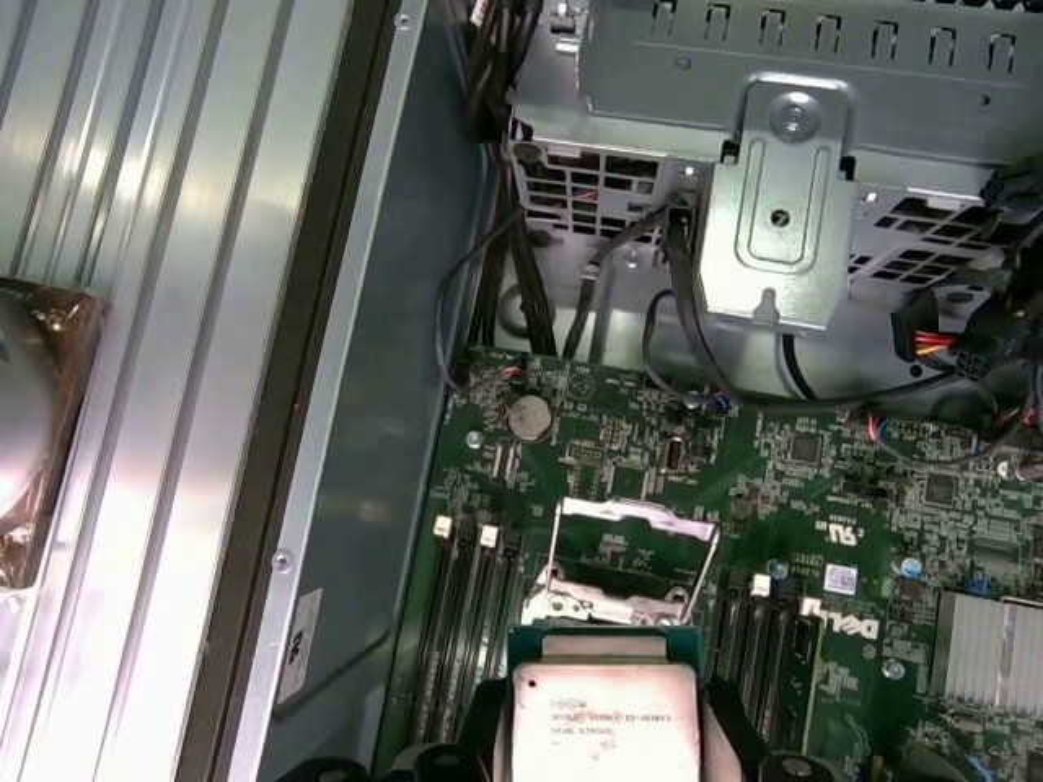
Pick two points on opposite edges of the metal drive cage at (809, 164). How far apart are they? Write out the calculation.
Real size ≈ 16.6 cm
Endpoints: (514, 164), (1014, 164)
Size in pixels = 1014 - 514 = 500 px
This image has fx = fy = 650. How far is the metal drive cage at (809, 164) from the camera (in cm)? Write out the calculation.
Depth = focal length * real size / size in pixels = 650 * 16.6 / 500 = 21.6 cm
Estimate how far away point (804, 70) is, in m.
0.217
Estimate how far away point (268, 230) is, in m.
0.339
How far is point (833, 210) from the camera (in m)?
0.213
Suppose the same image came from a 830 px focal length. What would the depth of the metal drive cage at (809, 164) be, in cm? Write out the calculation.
Depth = focal length * real size / size in pixels = 830 * 16.6 / 500 = 27.6 cm
